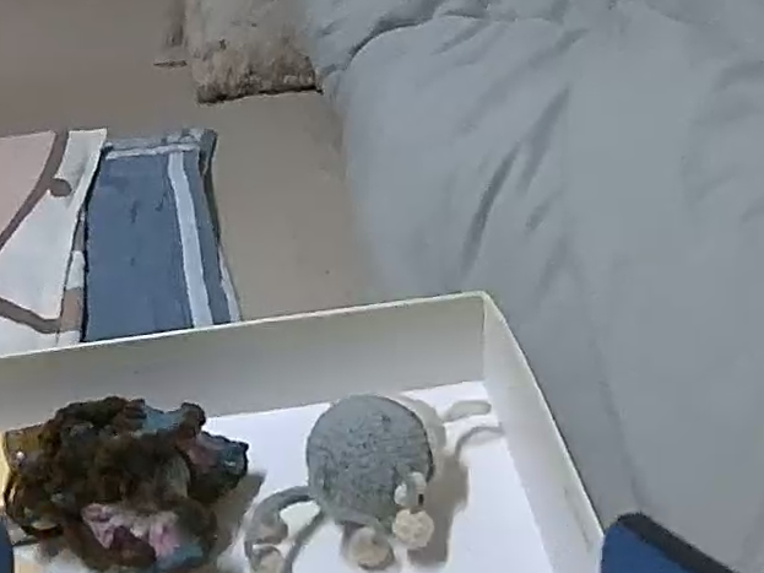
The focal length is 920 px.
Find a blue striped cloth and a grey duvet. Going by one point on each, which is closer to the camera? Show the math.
Blue striped cloth: pixel (156, 268), depth ≈ 55.3 cm
Grey duvet: pixel (687, 57), depth ≈ 42.5 cm
Compare the depths: 42.5 < 55.3
Answer: grey duvet
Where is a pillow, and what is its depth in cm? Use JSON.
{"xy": [244, 30], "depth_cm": 80.4}
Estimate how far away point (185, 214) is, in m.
0.602
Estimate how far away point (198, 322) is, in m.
0.516
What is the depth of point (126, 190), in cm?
62.5
